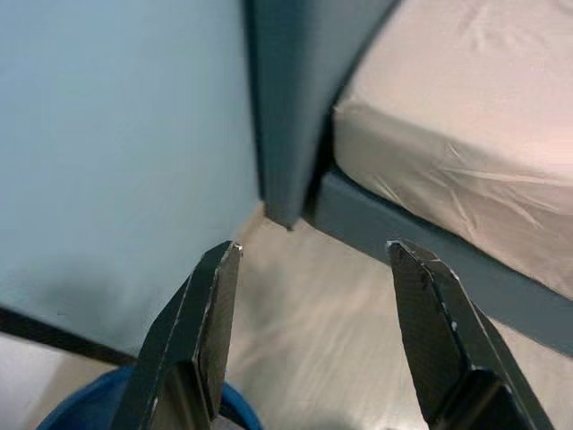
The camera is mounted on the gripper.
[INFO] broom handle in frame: no
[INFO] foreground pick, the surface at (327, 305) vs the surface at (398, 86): surface at (398, 86)
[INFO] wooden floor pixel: (331, 313)
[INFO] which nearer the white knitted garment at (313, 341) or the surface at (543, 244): not visible
